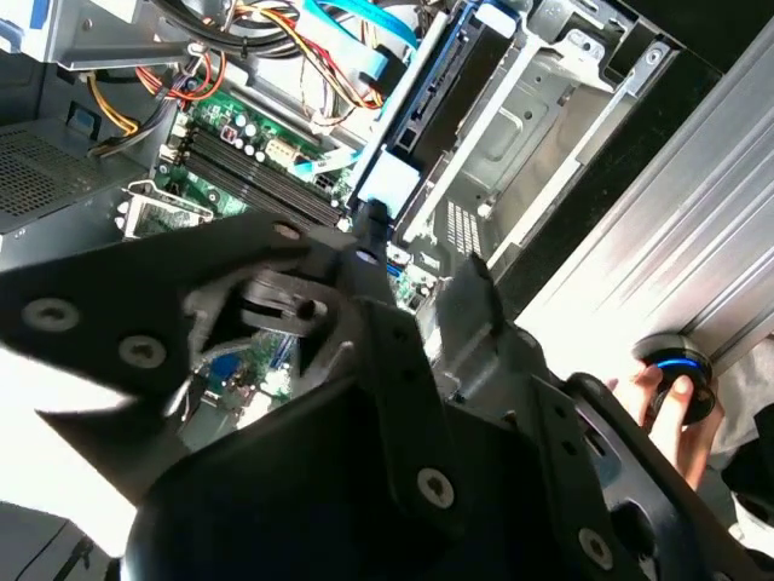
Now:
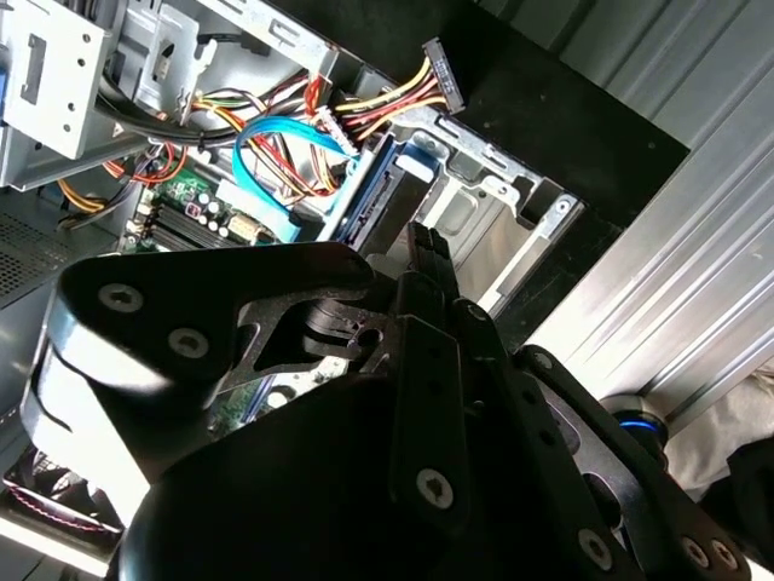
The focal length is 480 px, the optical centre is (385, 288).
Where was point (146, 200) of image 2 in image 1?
[181, 123]
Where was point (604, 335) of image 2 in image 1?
[647, 270]
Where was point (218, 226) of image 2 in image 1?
[254, 151]
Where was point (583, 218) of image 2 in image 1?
[677, 66]
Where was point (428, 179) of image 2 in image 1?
[509, 34]
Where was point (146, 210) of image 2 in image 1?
[182, 132]
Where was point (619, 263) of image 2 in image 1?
[666, 190]
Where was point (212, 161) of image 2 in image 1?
[248, 84]
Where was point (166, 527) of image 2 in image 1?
on the gripper
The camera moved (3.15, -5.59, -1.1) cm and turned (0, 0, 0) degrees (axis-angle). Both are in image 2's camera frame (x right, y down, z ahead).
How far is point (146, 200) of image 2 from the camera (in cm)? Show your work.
In image 1: (181, 123)
Lens distortion: small
With the camera's turn undone = (181, 123) rotated by (0, 0, 0) degrees = (181, 123)
Parallax in y = 123 - 200 = -77 px
Pixels from centre = 123 - 288 = -165 px
Depth = (focal length * move down - pixels from centre * move ahead) / parallax = (480 * (-5.59) - (-165) * (-1.1)) / (-77) = (-2683.2 - 181.5) / (-77) = -2864.7 / (-77) = 37.2 cm
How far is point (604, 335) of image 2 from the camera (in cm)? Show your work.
In image 1: (647, 270)
Lens distortion: small
With the camera's turn undone = (647, 270) rotated by (0, 0, 0) degrees = (647, 270)
Parallax in y = 270 - 335 = -65 px
Pixels from centre = 270 - 288 = -18 px
Depth = (focal length * move down - pixels from centre * move ahead) / parallax = (480 * (-5.59) - (-18) * (-1.1)) / (-65) = (-2683.2 - 19.8) / (-65) = -2703 / (-65) = 41.6 cm
